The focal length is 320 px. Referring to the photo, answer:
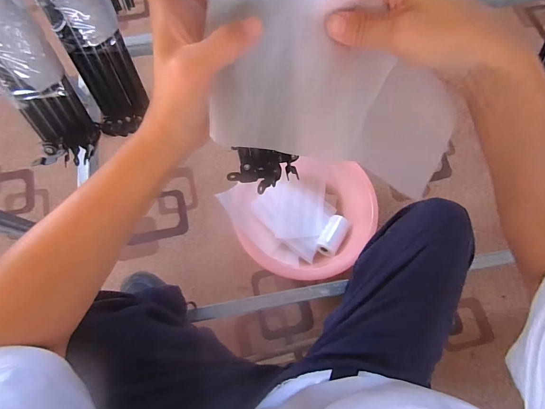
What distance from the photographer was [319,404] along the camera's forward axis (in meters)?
0.269

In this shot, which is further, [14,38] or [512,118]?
[14,38]

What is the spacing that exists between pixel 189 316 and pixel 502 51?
2.219 ft

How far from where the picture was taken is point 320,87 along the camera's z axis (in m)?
0.226

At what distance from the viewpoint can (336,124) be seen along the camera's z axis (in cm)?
23.7

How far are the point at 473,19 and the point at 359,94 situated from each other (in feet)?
0.247

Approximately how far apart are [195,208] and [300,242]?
0.324 meters

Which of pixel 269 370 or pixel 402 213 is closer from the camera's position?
pixel 269 370

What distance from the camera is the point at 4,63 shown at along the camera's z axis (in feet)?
0.865

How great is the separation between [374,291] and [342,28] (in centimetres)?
39.8

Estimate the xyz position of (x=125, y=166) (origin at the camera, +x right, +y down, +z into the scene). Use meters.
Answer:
(-0.101, -0.026, 0.222)

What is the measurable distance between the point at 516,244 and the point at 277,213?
66.1cm

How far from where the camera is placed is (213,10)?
7.72 inches

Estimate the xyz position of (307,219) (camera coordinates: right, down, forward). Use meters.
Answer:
(0.100, 0.044, 0.925)

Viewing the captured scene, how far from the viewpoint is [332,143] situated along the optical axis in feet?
0.792

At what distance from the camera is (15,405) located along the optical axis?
192 millimetres

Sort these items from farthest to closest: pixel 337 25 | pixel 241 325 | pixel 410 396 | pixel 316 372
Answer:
pixel 241 325 > pixel 316 372 > pixel 410 396 > pixel 337 25

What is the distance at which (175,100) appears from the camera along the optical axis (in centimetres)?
19.6

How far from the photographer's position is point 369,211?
839 mm

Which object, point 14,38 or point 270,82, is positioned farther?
point 14,38

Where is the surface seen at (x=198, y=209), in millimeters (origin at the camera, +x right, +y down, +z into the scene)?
(-219, 16, 957)

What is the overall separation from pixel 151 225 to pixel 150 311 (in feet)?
2.016

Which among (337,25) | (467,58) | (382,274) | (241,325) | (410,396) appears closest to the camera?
(467,58)
